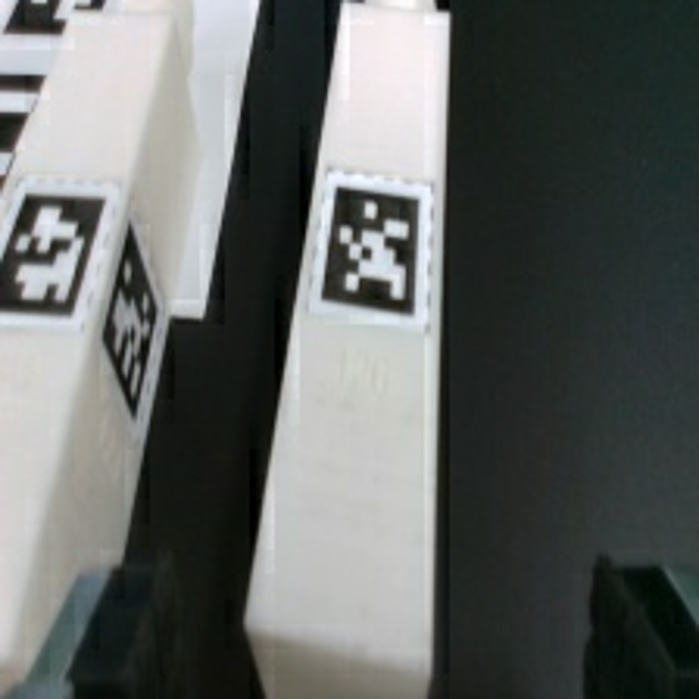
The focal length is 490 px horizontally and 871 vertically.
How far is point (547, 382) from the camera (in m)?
0.132
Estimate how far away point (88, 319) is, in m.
0.102
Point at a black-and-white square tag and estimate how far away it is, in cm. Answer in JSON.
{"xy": [372, 254], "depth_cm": 10.6}
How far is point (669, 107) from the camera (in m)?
0.171
